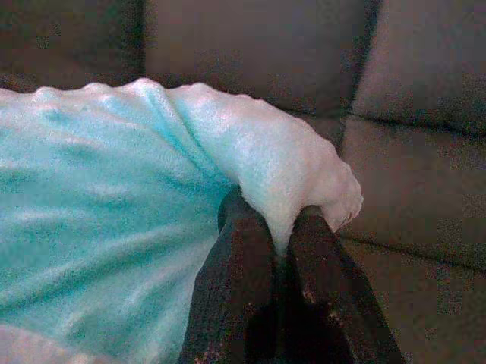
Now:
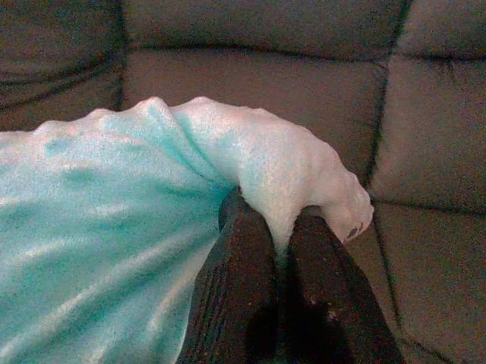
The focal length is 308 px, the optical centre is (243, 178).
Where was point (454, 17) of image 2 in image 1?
[393, 93]
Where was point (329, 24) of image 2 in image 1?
[300, 87]
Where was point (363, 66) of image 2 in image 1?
[326, 121]
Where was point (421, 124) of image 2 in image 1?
[367, 171]
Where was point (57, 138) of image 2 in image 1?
moved
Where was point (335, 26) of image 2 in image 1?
[305, 89]
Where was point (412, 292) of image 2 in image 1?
hidden
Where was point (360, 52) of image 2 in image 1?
[324, 110]
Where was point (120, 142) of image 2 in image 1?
moved
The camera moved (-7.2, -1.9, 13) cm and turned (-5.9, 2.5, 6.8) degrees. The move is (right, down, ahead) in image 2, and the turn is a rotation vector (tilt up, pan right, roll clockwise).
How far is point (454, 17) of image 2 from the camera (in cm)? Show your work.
In image 1: (393, 93)
Lens distortion: small
Without the rotation = (393, 93) rotated by (5.9, -2.5, -6.8) degrees = (369, 43)
Parallax in x = 369 - 454 = -85 px
Pixels from centre = 369 - 243 = 126 px
Depth = (focal length * move right - pixels from centre * move ahead) / parallax = (308 * (-7.2) - 126 * 13) / (-85) = (-2217.6 - 1638) / (-85) = -3855.6 / (-85) = 45.4 cm
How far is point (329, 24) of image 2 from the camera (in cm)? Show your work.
In image 1: (300, 87)
Lens distortion: small
Without the rotation = (300, 87) rotated by (5.9, -2.5, -6.8) degrees = (275, 46)
Parallax in x = 275 - 329 = -54 px
Pixels from centre = 275 - 243 = 32 px
Depth = (focal length * move right - pixels from centre * move ahead) / parallax = (308 * (-7.2) - 32 * 13) / (-54) = (-2217.6 - 416) / (-54) = -2633.6 / (-54) = 48.8 cm
